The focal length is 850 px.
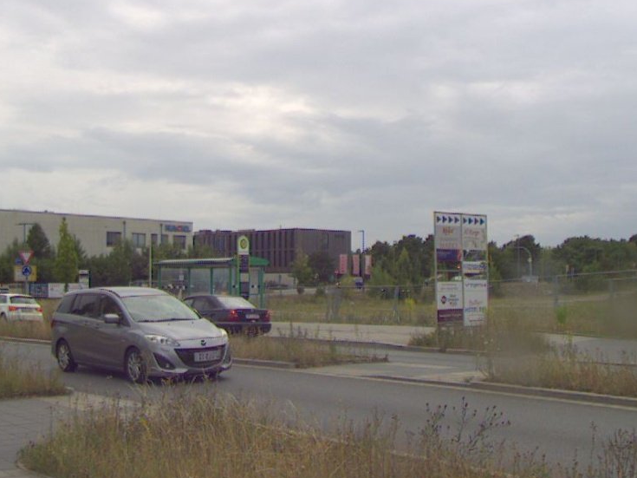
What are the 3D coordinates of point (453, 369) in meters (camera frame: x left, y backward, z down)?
(-2.17, -14.22, 2.07)

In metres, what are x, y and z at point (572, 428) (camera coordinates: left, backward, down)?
(-2.69, -9.40, 1.97)

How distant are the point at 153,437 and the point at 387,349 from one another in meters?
12.6

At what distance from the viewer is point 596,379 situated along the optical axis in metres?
12.3

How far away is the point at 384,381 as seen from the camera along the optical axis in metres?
13.3

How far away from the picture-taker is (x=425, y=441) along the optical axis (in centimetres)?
752

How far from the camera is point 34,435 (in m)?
7.60

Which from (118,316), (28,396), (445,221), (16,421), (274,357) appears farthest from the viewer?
(445,221)

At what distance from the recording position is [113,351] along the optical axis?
1476 cm

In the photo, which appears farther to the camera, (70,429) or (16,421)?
(16,421)

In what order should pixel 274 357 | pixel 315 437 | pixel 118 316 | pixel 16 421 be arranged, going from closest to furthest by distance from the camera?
pixel 315 437
pixel 16 421
pixel 118 316
pixel 274 357

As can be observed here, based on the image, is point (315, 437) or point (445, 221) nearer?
point (315, 437)

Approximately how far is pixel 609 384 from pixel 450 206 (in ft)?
39.0

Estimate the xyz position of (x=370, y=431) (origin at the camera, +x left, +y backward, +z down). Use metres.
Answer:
(-0.47, -7.93, 1.72)

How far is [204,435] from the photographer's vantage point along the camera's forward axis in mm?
7255

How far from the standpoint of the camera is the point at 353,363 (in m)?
15.6

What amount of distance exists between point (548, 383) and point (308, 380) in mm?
3623

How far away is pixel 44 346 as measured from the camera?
16.8m

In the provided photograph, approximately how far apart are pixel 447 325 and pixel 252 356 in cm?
802

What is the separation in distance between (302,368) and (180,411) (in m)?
6.09

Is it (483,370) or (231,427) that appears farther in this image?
(483,370)

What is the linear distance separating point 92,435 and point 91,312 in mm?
8063

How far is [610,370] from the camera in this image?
12.2 meters
